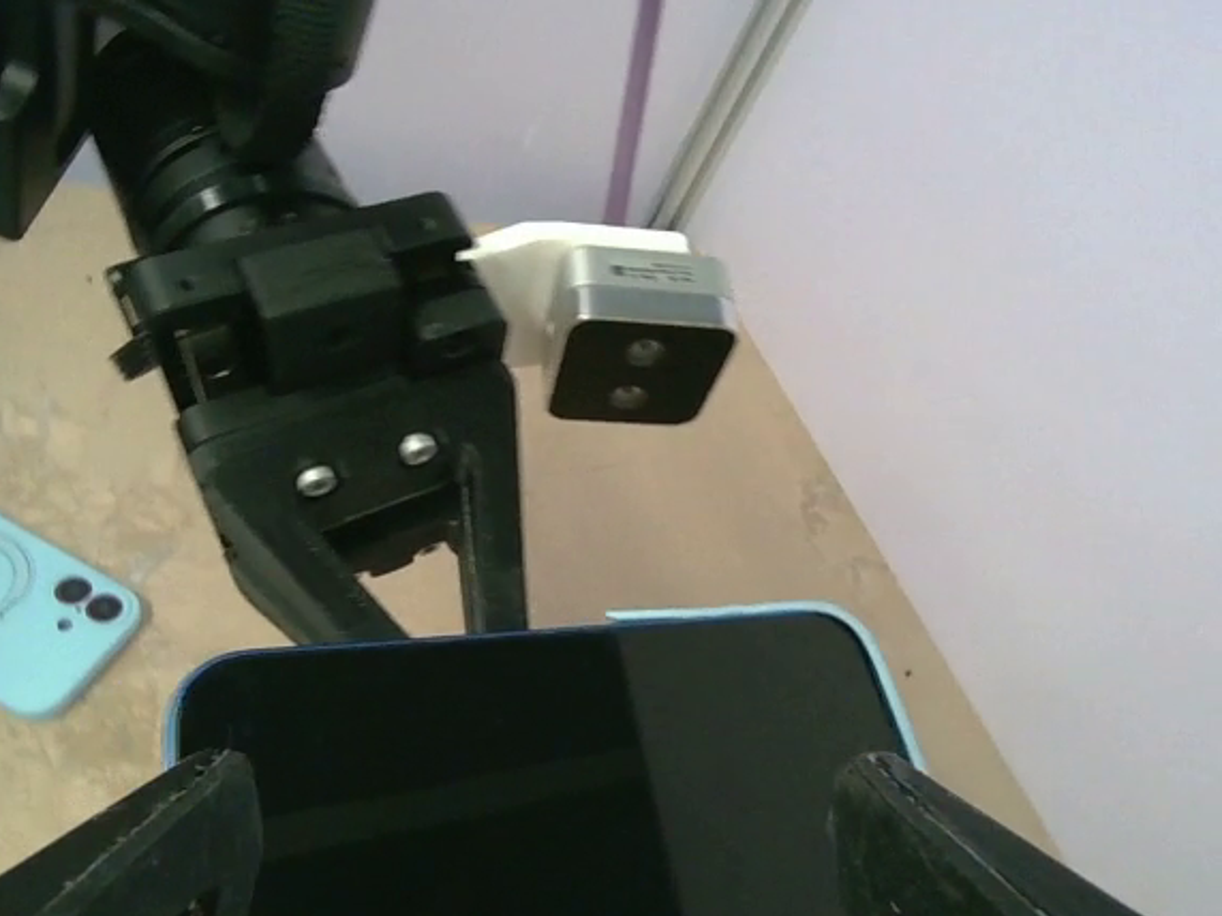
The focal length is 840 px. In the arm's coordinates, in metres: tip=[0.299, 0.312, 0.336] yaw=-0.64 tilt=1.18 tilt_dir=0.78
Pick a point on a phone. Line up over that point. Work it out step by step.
Phone: pixel (538, 814)
Going straight down, the gripper lands at: (443, 901)
Offset right in the image ≈ 0.015 m
Offset up in the image ≈ 0.015 m
Image right, in the arm's axes = (cos(yaw), sin(yaw)) = (cos(-0.64), sin(-0.64)) = (0.802, -0.597)
Image up, in the arm's axes = (-sin(yaw), cos(yaw)) = (0.597, 0.802)
Move = offset right × image right + offset up × image up = 0.015 × (0.802, -0.597) + 0.015 × (0.597, 0.802) = (0.021, 0.003) m
New position = tip + move = (0.299, 0.312) + (0.021, 0.003) = (0.320, 0.315) m
Distance to move = √(0.021² + 0.003²) = 0.021 m
Already lined up (within 0.02 m)? 0.021 ≥ 0.02, so no
